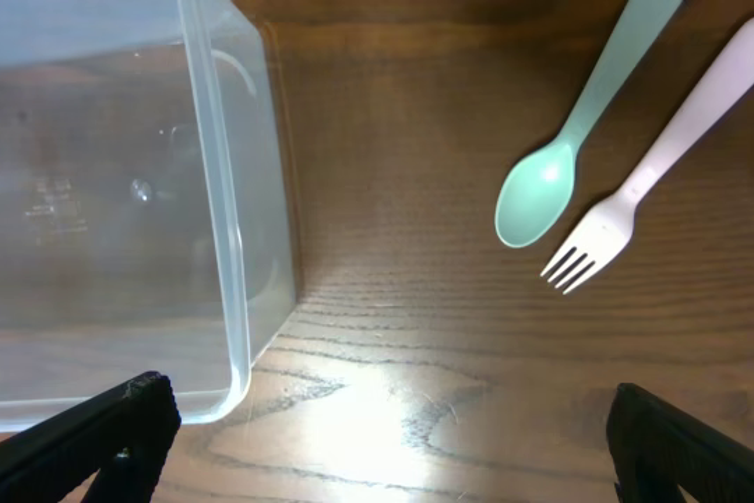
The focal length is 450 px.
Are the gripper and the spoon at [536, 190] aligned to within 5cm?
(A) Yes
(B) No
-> (B) No
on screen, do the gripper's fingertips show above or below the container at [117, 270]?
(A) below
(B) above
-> (A) below
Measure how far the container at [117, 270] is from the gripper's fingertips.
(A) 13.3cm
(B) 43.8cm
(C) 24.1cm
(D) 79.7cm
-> (C) 24.1cm
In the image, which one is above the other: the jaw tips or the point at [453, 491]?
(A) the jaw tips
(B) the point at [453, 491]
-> (A) the jaw tips
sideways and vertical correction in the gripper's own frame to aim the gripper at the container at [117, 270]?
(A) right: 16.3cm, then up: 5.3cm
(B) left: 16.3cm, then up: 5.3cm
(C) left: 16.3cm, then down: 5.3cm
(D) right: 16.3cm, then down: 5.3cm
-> (C) left: 16.3cm, then down: 5.3cm
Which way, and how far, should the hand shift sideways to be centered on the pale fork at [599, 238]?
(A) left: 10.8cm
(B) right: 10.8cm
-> (B) right: 10.8cm
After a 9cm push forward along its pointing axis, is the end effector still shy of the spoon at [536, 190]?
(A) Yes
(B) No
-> (A) Yes
